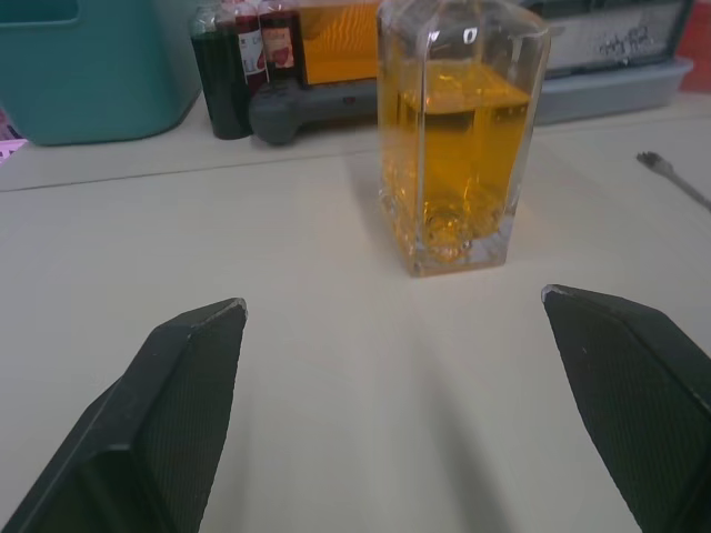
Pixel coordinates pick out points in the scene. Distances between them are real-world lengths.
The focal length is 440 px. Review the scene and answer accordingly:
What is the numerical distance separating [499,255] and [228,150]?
24.1 cm

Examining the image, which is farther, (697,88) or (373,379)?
(697,88)

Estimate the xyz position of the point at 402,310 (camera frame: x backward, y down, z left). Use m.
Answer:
(-0.204, 0.020, -0.022)

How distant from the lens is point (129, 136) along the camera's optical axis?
38.6 cm

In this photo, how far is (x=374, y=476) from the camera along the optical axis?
0.461 feet

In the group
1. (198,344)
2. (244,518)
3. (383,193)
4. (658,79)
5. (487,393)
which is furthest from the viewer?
(658,79)

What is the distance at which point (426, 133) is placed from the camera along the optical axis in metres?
0.186

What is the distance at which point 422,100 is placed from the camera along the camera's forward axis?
0.178 metres

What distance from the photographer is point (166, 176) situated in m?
0.329

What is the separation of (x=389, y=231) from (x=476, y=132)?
0.277ft

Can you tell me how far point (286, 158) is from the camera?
0.342 meters

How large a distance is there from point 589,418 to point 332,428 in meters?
0.093

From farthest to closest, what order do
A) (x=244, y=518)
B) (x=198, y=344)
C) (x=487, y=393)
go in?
(x=487, y=393) > (x=244, y=518) > (x=198, y=344)

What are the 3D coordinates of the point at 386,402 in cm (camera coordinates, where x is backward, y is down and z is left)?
(-16.3, 5.0, -1.1)

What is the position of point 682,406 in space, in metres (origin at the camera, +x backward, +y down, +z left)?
(-0.060, 0.020, -0.046)

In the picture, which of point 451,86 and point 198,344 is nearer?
point 198,344

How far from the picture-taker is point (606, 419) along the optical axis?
0.077 meters

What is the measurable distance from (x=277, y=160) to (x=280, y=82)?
9.1 centimetres

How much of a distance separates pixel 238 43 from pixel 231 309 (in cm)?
33.6

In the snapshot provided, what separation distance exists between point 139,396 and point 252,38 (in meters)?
0.396

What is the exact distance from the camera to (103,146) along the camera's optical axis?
1.262 ft

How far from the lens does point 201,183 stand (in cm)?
31.4
